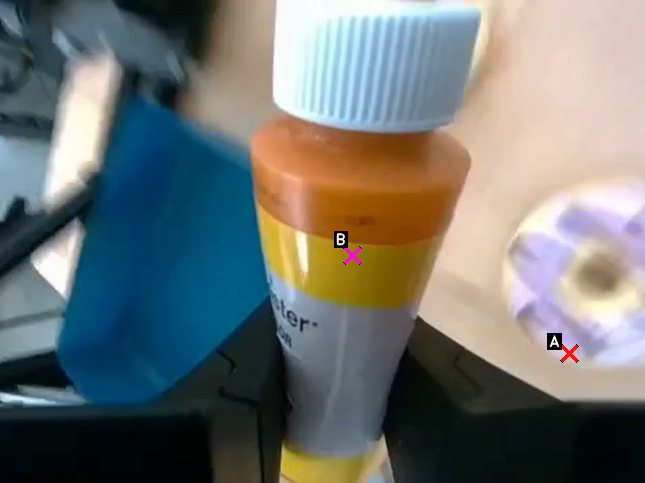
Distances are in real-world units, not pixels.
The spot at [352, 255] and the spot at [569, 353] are 0.195 m apart.
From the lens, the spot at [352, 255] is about 0.064 m away.
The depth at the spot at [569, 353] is 0.215 m.
